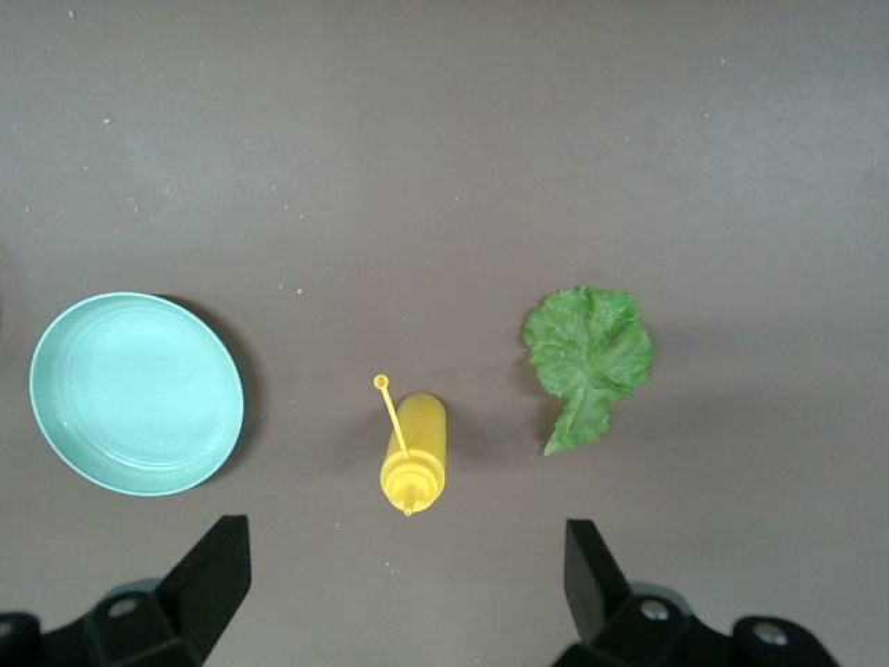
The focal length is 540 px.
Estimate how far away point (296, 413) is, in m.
0.527
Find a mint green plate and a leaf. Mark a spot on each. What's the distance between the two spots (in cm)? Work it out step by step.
Mint green plate: at (136, 395), depth ≈ 51.8 cm
Leaf: at (588, 341), depth ≈ 50.1 cm
Offset in the image plane ≈ 43.6 cm
Depth offset = 51.8 − 50.1 = 1.7 cm
Straight-line distance = √(offset in the image plane² + depth offset²) = √(43.6² + 1.7²) = 43.6 cm
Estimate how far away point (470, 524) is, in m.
0.550
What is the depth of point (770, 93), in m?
0.469
